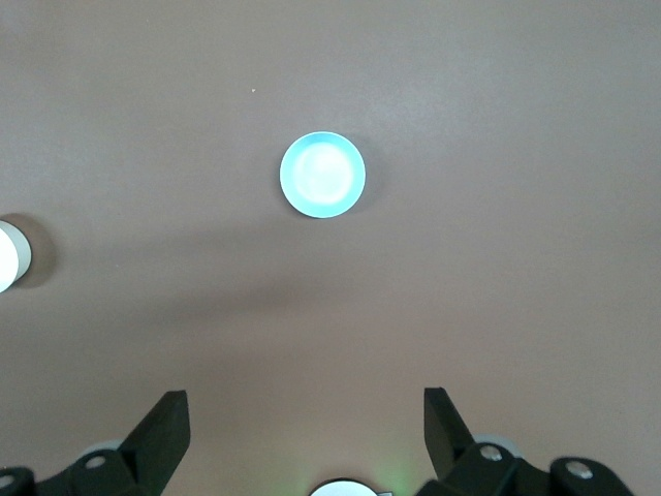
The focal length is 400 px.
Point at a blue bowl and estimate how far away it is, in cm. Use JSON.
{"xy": [322, 174], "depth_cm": 60.2}
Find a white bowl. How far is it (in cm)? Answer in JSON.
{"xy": [8, 257], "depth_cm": 56.6}
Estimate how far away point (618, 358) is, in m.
0.672
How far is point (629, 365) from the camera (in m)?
0.675
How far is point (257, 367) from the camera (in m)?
0.669
